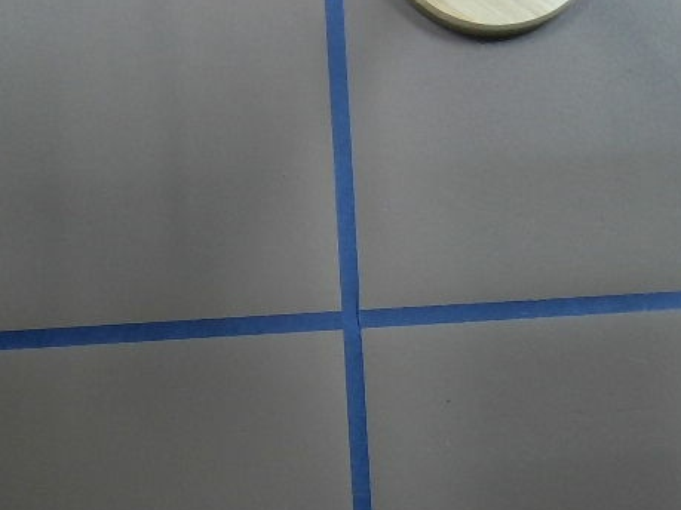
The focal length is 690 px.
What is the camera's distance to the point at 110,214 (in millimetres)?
355

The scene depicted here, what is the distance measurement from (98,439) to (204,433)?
5.5cm

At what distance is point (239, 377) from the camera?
0.359 metres

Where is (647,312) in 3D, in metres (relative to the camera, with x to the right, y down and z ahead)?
(0.165, 0.031, 0.382)

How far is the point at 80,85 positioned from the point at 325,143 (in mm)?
132

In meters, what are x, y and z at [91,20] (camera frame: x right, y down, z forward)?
(-0.131, -0.123, 0.358)

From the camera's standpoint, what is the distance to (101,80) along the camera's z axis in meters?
0.357

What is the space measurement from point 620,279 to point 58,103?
1.027ft

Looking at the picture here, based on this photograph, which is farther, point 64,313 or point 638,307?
point 638,307

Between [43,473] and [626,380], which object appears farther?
[626,380]

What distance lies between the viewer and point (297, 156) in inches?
14.42

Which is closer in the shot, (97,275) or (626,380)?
(97,275)

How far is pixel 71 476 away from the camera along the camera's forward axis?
349mm

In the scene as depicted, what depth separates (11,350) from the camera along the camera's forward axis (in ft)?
1.141

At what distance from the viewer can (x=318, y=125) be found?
368mm

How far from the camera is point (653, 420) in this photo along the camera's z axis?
1.247 ft

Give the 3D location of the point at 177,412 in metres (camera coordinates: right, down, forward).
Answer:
(-0.085, 0.083, 0.355)

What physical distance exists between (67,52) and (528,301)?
277 mm

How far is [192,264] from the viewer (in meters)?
0.359

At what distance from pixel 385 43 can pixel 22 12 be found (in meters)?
0.191

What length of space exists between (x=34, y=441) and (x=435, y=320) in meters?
0.219
